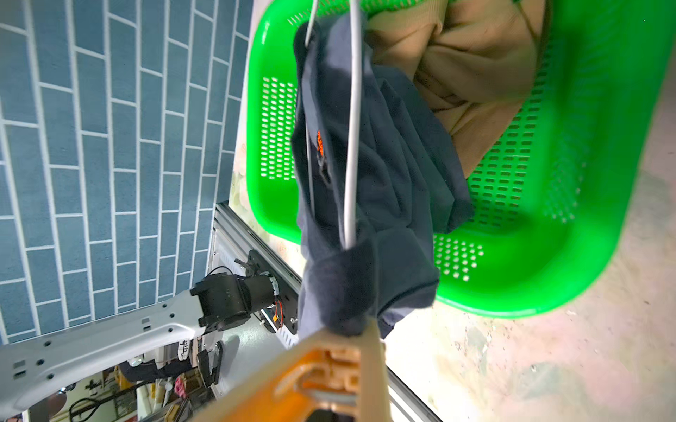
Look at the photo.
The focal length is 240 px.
What's the straight distance from the pale tan clothespin near 329,376 over to the spot at pixel 490,255?
19.5 centimeters

Okay, how far behind the spot at pixel 490,255 does the spot at pixel 260,70 sit?
11.4 centimeters

quick check: the spot at pixel 67,123 or the spot at pixel 578,78 closer to cam?
The spot at pixel 578,78

Tell me how far into the scene the spot at pixel 540,215 sits, measured from the camera.
20.7 centimeters

Which one is closer up, the spot at pixel 90,361 or the pale tan clothespin near 329,376?
The pale tan clothespin near 329,376

So how far away from us is the spot at pixel 575,127 in this picture?
17.5 centimeters

